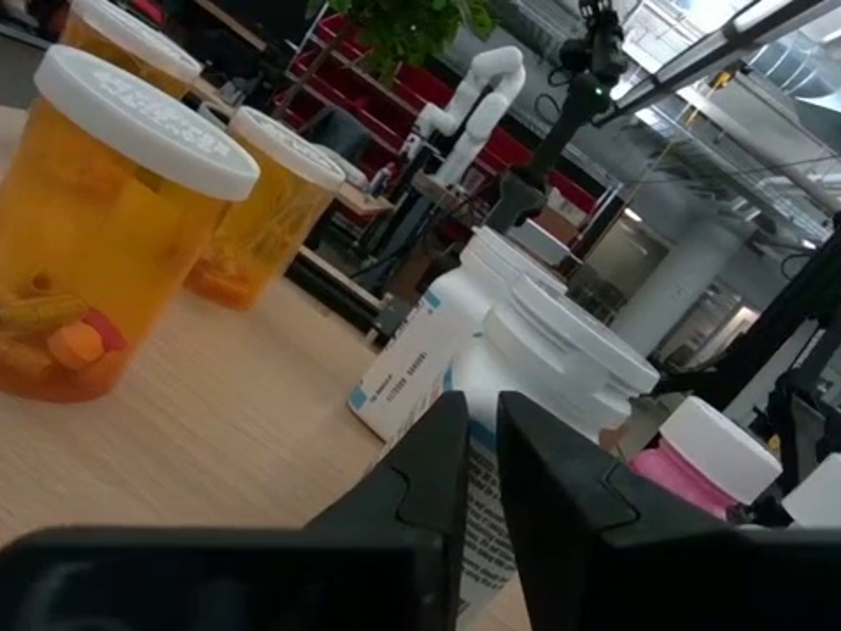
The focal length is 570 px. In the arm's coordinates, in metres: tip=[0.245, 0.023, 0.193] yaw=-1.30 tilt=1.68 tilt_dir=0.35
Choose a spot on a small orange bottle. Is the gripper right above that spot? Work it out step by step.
Small orange bottle: pixel (128, 176)
Where the gripper would land: (319, 624)
Offset right in the picture: about -0.083 m
Offset up in the picture: about 0.010 m
Picture right, in the arm's axes = (cos(yaw), sin(yaw)) = (cos(-1.30), sin(-1.30)) = (0.267, -0.964)
Picture up, in the arm's axes = (-sin(yaw), cos(yaw)) = (0.964, 0.267)
Move = offset right * picture right + offset up * picture up = -0.083 * (0.267, -0.964) + 0.010 * (0.964, 0.267) = (-0.013, 0.083) m
Goal = tip + move = (0.245, 0.023) + (-0.013, 0.083) = (0.232, 0.106) m
Length of the move = sqrt((-0.013)^2 + 0.083^2) = 0.084 m
Lined up (within 0.02 m)? 0.084 >= 0.02, so no
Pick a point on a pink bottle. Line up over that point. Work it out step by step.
Pink bottle: pixel (708, 463)
Where the gripper would land: (319, 624)
Offset right in the picture: about 0.106 m
Offset up in the picture: about 0.092 m
Picture right, in the arm's axes = (cos(yaw), sin(yaw)) = (cos(-1.30), sin(-1.30)) = (0.267, -0.964)
Picture up, in the arm's axes = (-sin(yaw), cos(yaw)) = (0.964, 0.267)
Move = offset right * picture right + offset up * picture up = 0.106 * (0.267, -0.964) + 0.092 * (0.964, 0.267) = (0.117, -0.078) m
Goal = tip + move = (0.245, 0.023) + (0.117, -0.078) = (0.362, -0.055) m
Length of the move = sqrt(0.117^2 + (-0.078)^2) = 0.141 m
Lined up to begin with (within 0.02 m)? 0.141 >= 0.02, so no
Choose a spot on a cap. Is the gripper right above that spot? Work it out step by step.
Cap: pixel (109, 102)
Where the gripper would land: (319, 624)
Offset right in the picture: about -0.091 m
Offset up in the picture: about 0.005 m
Picture right, in the arm's axes = (cos(yaw), sin(yaw)) = (cos(-1.30), sin(-1.30)) = (0.267, -0.964)
Picture up, in the arm's axes = (-sin(yaw), cos(yaw)) = (0.964, 0.267)
Move = offset right * picture right + offset up * picture up = -0.091 * (0.267, -0.964) + 0.005 * (0.964, 0.267) = (-0.019, 0.089) m
Goal = tip + move = (0.245, 0.023) + (-0.019, 0.089) = (0.226, 0.112) m
Length of the move = sqrt((-0.019)^2 + 0.089^2) = 0.091 m
Lined up (within 0.02 m)? 0.091 >= 0.02, so no
